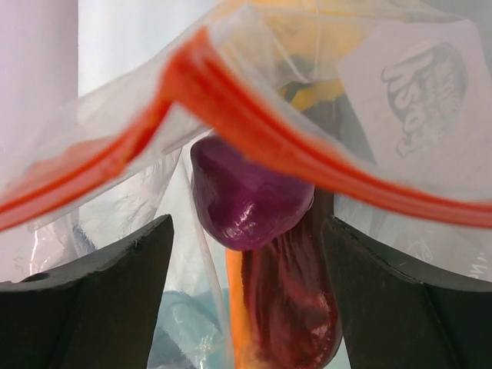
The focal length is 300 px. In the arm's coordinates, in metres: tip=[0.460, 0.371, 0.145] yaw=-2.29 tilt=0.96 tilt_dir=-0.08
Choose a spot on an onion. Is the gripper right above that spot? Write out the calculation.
Onion: pixel (246, 200)
Going straight down, the gripper lands at: (245, 218)
Offset right in the picture ≈ -0.001 m
Offset up in the picture ≈ 0.009 m
Picture right, in the arm's axes = (cos(yaw), sin(yaw)) = (cos(-2.29), sin(-2.29)) = (-0.659, -0.752)
Picture up, in the arm's axes = (-sin(yaw), cos(yaw)) = (0.752, -0.659)
Move = offset right × picture right + offset up × picture up = -0.001 × (-0.659, -0.752) + 0.009 × (0.752, -0.659) = (0.007, -0.005) m
Goal = tip + move = (0.460, 0.371) + (0.007, -0.005) = (0.467, 0.366) m
Distance to move = √(0.007² + (-0.005)²) = 0.009 m
Lined up (within 0.02 m)? 0.009 < 0.02, so yes
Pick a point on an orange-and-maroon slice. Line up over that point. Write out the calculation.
Orange-and-maroon slice: pixel (292, 307)
Going straight down, the gripper lands at: (245, 218)
Offset right in the picture ≈ 0.001 m
Offset up in the picture ≈ -0.071 m
Picture right, in the arm's axes = (cos(yaw), sin(yaw)) = (cos(-2.29), sin(-2.29)) = (-0.659, -0.752)
Picture up, in the arm's axes = (-sin(yaw), cos(yaw)) = (0.752, -0.659)
Move = offset right × picture right + offset up × picture up = 0.001 × (-0.659, -0.752) + (-0.071) × (0.752, -0.659) = (-0.054, 0.046) m
Goal = tip + move = (0.460, 0.371) + (-0.054, 0.046) = (0.406, 0.417) m
Distance to move = √((-0.054)² + 0.046²) = 0.071 m
Already lined up (within 0.02 m)? 0.071 ≥ 0.02, so no
